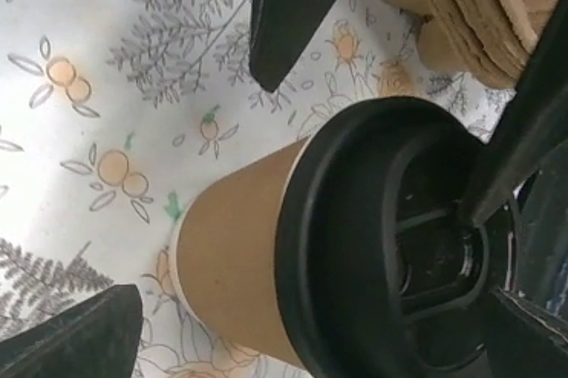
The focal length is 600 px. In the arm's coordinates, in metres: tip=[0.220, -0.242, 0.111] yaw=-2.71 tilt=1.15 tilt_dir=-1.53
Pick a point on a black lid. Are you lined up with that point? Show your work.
Black lid: at (381, 270)
Spot straight below the gripper: (311, 301)
Offset right in the image ≈ 0.001 m
Offset up in the image ≈ 0.006 m
Image right, in the arm's axes = (cos(yaw), sin(yaw)) = (cos(-2.71), sin(-2.71)) = (-0.908, -0.418)
Image up, in the arm's axes = (-sin(yaw), cos(yaw)) = (0.418, -0.908)
Move = offset right * image right + offset up * image up = 0.001 * (-0.908, -0.418) + 0.006 * (0.418, -0.908) = (0.002, -0.006) m
Target = tip + move = (0.220, -0.242) + (0.002, -0.006) = (0.222, -0.248) m
Distance to move = sqrt(0.002^2 + (-0.006)^2) = 0.006 m
Lined up (within 0.02 m)? 0.006 < 0.02, so yes
